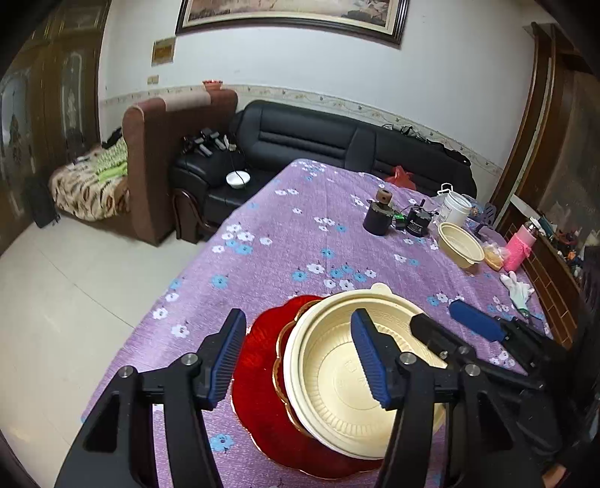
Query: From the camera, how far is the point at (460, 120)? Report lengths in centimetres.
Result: 126.0 centimetres
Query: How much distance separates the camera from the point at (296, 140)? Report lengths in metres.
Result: 1.442 metres
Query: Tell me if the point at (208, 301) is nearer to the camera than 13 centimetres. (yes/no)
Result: No
